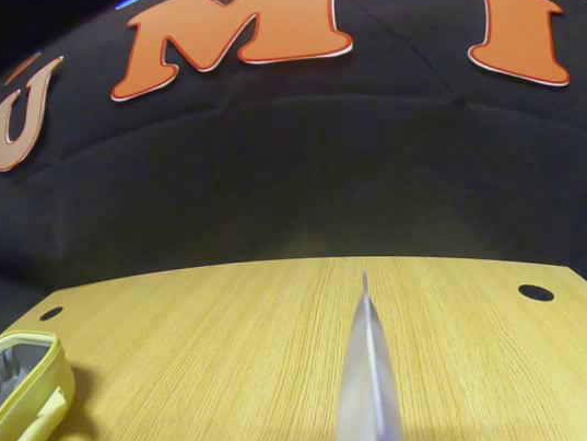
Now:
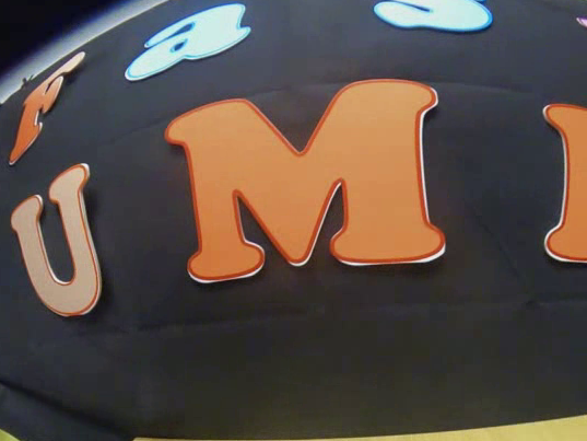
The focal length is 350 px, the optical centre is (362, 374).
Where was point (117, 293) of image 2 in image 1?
[51, 135]
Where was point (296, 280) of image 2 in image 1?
[203, 85]
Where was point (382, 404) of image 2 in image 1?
[287, 214]
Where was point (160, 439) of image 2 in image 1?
[75, 286]
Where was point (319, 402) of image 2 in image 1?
[220, 213]
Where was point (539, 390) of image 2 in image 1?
[481, 213]
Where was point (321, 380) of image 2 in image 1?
[221, 185]
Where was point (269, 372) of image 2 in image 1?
[170, 182]
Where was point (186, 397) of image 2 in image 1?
[96, 227]
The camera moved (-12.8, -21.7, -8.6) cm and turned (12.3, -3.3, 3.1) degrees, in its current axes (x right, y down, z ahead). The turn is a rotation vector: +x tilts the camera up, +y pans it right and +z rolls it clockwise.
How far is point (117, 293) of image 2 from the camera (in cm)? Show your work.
In image 1: (51, 135)
Lens distortion: too large to triangulate
Estimated depth ≈ 44.9 cm
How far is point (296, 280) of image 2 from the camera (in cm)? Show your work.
In image 1: (203, 85)
Lens distortion: too large to triangulate
Estimated depth ≈ 45.2 cm
